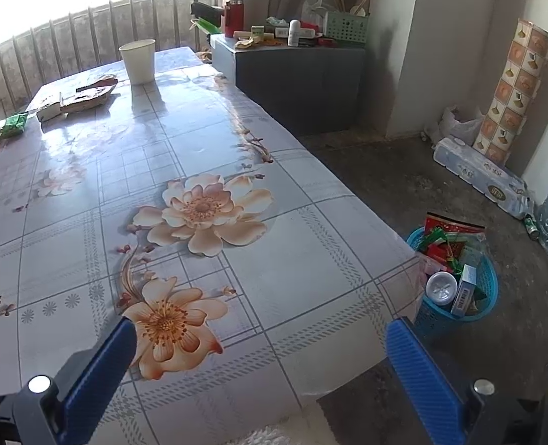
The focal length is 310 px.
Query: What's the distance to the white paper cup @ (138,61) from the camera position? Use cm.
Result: 49.5 cm from the camera.
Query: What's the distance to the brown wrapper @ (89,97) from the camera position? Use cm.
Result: 45.4 cm from the camera.
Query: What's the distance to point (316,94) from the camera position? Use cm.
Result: 115.4 cm from the camera.
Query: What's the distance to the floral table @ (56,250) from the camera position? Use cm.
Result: 24.4 cm from the camera.
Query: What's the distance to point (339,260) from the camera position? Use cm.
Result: 25.2 cm from the camera.
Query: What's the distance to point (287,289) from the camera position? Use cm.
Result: 23.1 cm from the camera.
